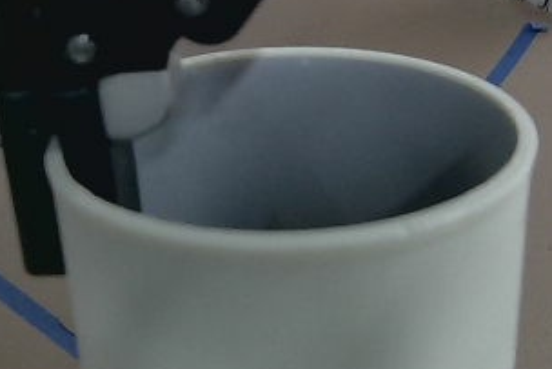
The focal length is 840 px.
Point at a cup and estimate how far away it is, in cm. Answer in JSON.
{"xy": [295, 322], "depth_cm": 13.0}
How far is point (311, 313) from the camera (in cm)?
12.8
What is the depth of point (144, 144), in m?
0.186
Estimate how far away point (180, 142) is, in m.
0.193
